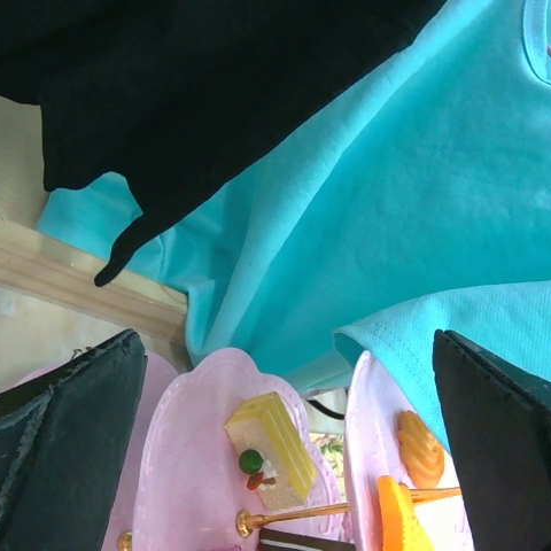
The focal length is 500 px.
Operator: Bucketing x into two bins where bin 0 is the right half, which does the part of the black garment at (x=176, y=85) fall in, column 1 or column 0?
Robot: Column 1.
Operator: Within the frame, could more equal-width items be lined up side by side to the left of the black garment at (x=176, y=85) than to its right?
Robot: No.
